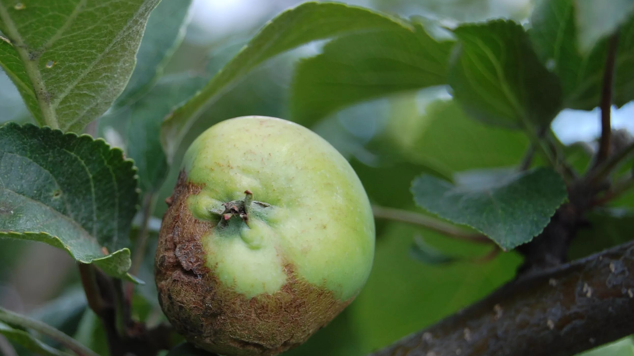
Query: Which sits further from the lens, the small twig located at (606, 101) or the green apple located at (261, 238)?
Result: the small twig
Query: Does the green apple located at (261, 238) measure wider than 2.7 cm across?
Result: yep
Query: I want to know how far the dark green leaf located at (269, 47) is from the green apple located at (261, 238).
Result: 6.7 cm
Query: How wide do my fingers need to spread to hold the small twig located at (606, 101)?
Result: 0.3 cm
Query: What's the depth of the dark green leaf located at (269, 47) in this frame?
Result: 22.1 cm
